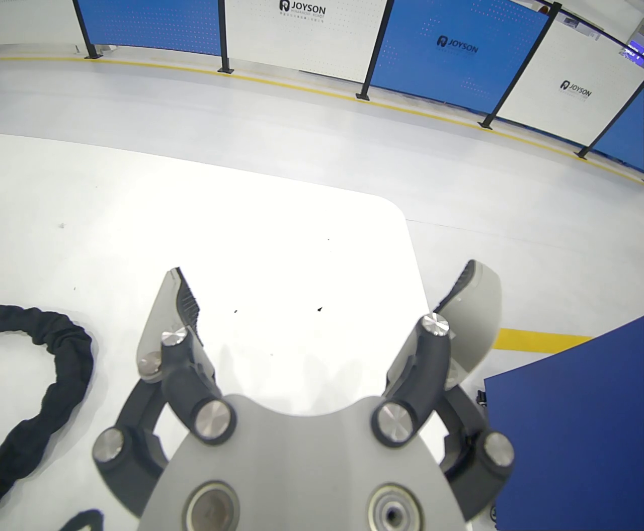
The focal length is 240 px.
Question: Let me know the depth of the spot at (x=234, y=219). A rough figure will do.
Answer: 0.3 m.

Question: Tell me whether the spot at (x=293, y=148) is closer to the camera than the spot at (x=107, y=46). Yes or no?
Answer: Yes.

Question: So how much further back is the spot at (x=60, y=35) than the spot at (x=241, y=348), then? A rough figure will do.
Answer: 1.9 m.

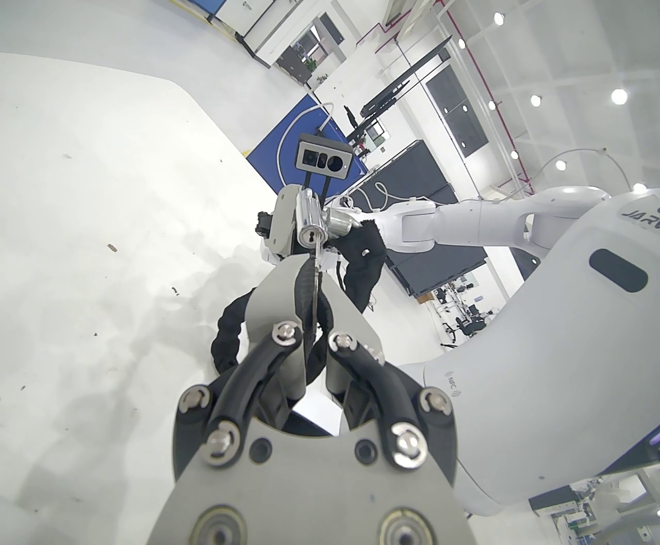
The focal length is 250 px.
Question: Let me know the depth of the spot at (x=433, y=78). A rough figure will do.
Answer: 4.7 m.

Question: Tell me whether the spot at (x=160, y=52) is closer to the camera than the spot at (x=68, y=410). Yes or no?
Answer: No.

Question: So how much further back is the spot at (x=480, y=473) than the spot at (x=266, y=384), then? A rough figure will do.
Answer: 0.2 m.

